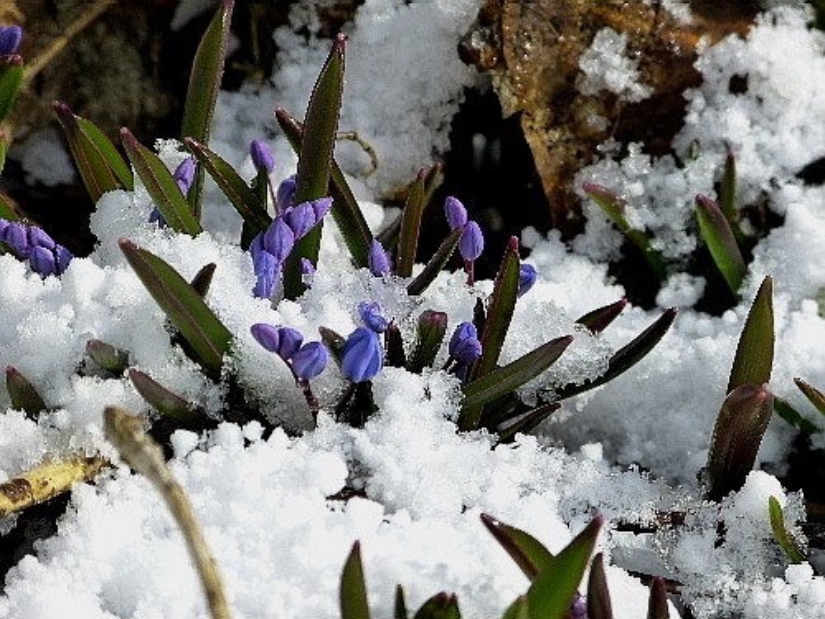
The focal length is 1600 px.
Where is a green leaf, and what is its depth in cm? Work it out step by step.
Location: (317, 160)
Endpoints: (294, 296), (340, 35)
Apparent size = √((340 - 294)² + (296 - 35)²) = 265 px
Real size ≈ 5.8 cm
Distance from the camera = focal length · real size / apparent size = 1600 · 5.8 / 265 = 35.0 cm
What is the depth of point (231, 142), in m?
0.461
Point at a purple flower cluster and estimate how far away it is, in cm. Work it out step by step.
Location: (282, 243)
Endpoints: (253, 292), (319, 198)
Apparent size = √((319 - 253)² + (292 - 198)²) = 115 px
Real size ≈ 2.4 cm
Distance from the camera = focal length · real size / apparent size = 1600 · 2.4 / 115 = 33.4 cm
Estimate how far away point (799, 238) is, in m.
0.408
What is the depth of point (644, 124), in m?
0.437
